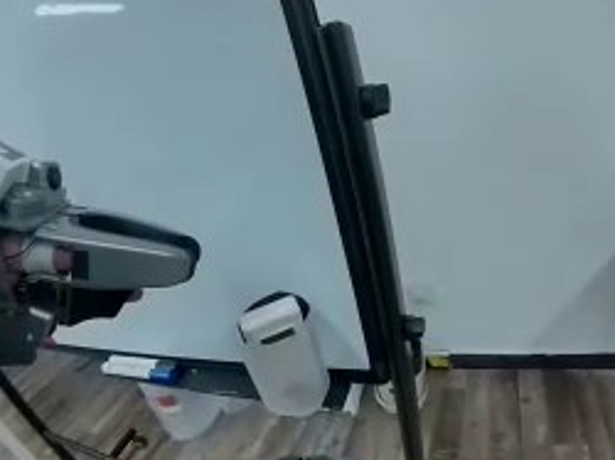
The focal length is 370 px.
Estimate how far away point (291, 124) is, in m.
0.276
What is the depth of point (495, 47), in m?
0.824
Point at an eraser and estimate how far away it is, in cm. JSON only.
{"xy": [274, 318], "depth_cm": 32.1}
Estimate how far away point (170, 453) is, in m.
1.446
